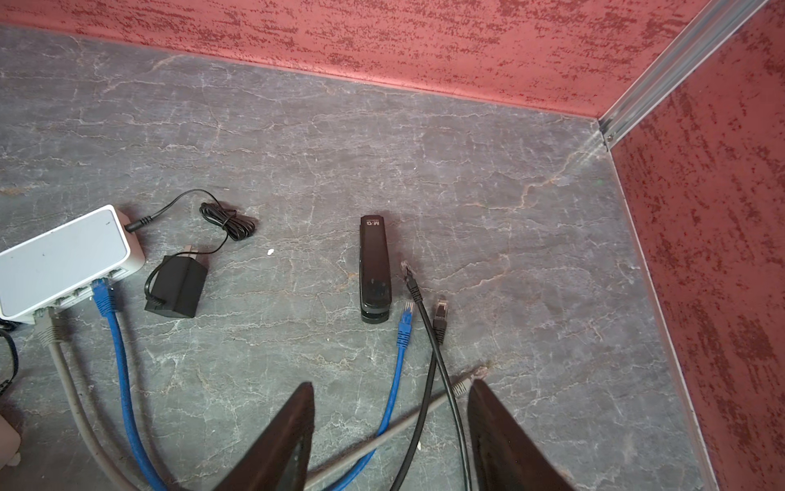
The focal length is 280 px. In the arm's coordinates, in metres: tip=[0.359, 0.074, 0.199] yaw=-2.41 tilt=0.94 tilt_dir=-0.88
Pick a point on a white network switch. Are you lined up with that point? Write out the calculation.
White network switch: pixel (63, 255)
Going straight down, the gripper lands at: (372, 392)
Gap right in the picture ≈ -0.298 m
Gap up in the picture ≈ 0.110 m
Picture right, in the arm's axes = (cos(yaw), sin(yaw)) = (cos(-2.41), sin(-2.41)) = (-0.744, -0.668)
Picture up, in the arm's axes = (-sin(yaw), cos(yaw)) = (0.668, -0.744)
Move = gap right · picture right + gap up · picture up = -0.298 · (-0.744, -0.668) + 0.110 · (0.668, -0.744) = (0.295, 0.117) m
Target = tip + move = (0.359, 0.074) + (0.295, 0.117) = (0.654, 0.191) m
Distance to move = √(0.295² + 0.117²) = 0.317 m
Lined up (within 0.02 m)? 0.317 ≥ 0.02, so no
